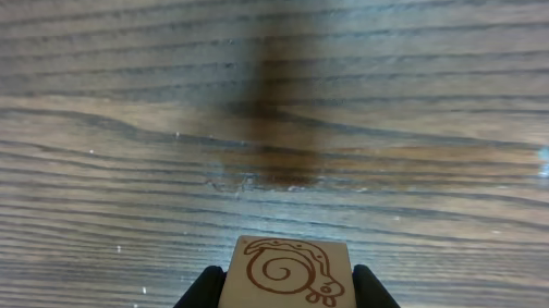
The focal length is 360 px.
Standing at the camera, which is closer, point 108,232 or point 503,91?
point 503,91

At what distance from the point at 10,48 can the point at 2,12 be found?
1.2cm

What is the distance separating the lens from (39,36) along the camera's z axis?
124 mm

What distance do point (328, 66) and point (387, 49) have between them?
0.021 m

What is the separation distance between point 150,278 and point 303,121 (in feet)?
0.313

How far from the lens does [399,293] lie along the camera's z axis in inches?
5.95

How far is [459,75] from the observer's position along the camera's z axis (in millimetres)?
122

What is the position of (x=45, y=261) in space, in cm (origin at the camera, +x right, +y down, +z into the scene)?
(-10.0, 4.7, 15.3)

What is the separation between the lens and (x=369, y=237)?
143 millimetres

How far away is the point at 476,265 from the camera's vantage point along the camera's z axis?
14.6 centimetres

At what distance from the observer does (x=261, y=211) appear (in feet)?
0.464

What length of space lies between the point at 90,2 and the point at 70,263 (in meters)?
0.107

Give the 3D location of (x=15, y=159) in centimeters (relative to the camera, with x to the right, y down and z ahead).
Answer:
(-10.1, 0.2, 13.8)

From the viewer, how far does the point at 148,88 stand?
0.128m

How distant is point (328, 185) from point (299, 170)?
0.043ft

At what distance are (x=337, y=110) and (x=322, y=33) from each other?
27 mm

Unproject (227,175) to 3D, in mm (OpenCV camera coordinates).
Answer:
(-18, 8, 137)

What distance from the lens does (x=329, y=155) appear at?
0.436ft

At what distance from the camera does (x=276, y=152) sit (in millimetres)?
134

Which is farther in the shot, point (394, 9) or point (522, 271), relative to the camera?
point (522, 271)
